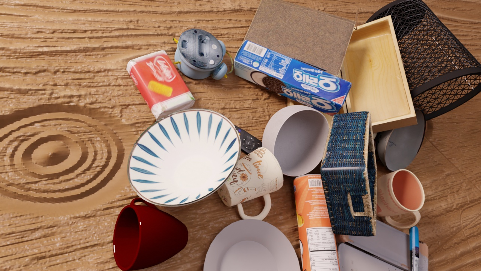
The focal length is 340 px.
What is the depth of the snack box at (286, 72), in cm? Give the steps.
Edge pixels: (235, 55), (344, 100)
True span ≈ 23.3 cm
Span in the image = √((344 - 235)² + (100 - 55)²) = 118 px
Distance from the camera = focal length × true span / span in the image = 340 × 23.3 / 118 = 67.1 cm
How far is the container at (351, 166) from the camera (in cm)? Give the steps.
Edge pixels: (349, 112), (349, 235)
True span ≈ 21.8 cm
Span in the image = 235 - 112 = 123 px
Distance from the camera = focal length × true span / span in the image = 340 × 21.8 / 123 = 60.3 cm
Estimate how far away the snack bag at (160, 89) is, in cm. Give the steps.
Edge pixels: (142, 55), (176, 111)
True span ≈ 11.6 cm
Span in the image = √((176 - 142)² + (111 - 55)²) = 66 px
Distance from the camera = focal length × true span / span in the image = 340 × 11.6 / 66 = 59.8 cm
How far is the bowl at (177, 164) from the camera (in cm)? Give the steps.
Edge pixels: (129, 157), (239, 157)
True span ≈ 17.3 cm
Span in the image = 239 - 129 = 110 px
Distance from the camera = focal length × true span / span in the image = 340 × 17.3 / 110 = 53.5 cm
